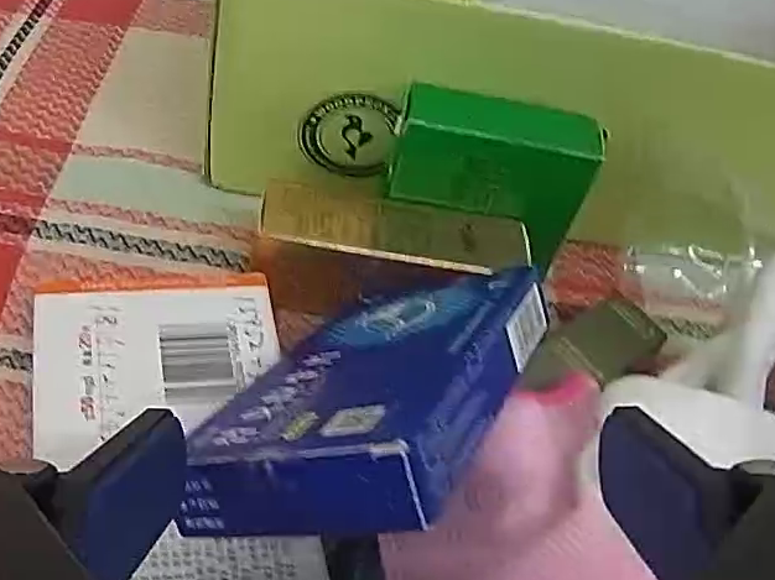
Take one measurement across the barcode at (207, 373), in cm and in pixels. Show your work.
Actual span ≈ 2.1 cm
Opposite edges: (162, 378), (241, 371)
Span in the image = sqrt((241 - 162)^2 + (378 - 371)^2) = 79 px
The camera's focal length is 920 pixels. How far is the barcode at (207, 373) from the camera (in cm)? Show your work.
Distance = focal length * actual span / span in the image = 920 * 2.1 / 79 = 24.5 cm
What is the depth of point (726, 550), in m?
0.081
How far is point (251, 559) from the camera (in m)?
0.196
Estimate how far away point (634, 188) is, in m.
0.299
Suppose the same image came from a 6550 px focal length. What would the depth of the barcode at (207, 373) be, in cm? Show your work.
Distance = focal length * actual span / span in the image = 6550 * 2.1 / 79 = 174.1 cm
